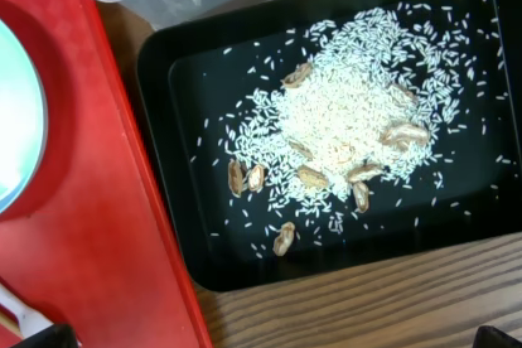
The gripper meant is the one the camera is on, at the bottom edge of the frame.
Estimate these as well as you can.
[request] What lateral and vertical jog brings the TCP onto the line toward the shallow black tray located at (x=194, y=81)? (in cm)
[reply] left: 6.2, up: 2.0
[request] Is the gripper going to be short of the shallow black tray even after moving 45 cm in the direction it points? Write 1 for yes and 0 for no.
[reply] 0
